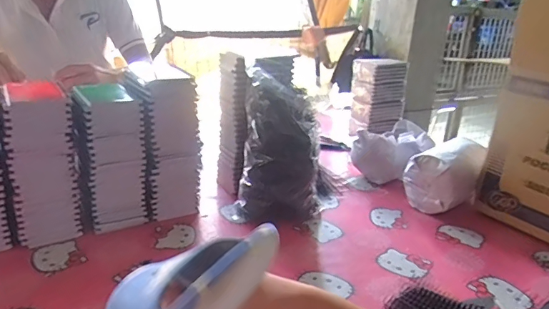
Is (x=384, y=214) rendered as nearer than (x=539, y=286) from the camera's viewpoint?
No

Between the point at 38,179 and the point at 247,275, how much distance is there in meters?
0.568

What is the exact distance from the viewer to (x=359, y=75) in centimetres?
128.9

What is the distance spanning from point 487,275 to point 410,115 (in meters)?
1.734

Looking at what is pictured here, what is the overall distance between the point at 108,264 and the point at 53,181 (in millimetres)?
158

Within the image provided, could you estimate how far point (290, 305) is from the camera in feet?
1.048

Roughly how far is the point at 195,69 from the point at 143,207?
1258 mm

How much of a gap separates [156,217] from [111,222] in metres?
0.079

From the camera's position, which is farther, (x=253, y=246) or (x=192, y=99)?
(x=192, y=99)

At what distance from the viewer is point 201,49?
194.5 centimetres

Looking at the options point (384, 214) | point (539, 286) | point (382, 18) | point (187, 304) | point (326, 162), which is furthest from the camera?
point (382, 18)

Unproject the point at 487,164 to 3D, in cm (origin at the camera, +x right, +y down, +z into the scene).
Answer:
(41.5, 1.9, 85.3)

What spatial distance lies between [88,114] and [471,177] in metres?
0.730

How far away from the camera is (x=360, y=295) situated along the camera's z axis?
0.632 meters

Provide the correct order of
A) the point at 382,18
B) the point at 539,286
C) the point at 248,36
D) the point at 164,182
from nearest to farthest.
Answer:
1. the point at 539,286
2. the point at 164,182
3. the point at 248,36
4. the point at 382,18

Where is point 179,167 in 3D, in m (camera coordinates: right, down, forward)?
(-0.170, 0.024, 0.783)

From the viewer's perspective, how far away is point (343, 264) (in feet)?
2.297

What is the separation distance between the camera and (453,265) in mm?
712

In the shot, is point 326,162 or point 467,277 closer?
point 467,277

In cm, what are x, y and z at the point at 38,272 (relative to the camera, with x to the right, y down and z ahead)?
(-34.4, 17.3, 63.9)

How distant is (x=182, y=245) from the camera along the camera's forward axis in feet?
2.418

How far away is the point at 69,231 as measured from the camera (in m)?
0.723

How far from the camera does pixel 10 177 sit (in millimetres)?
655
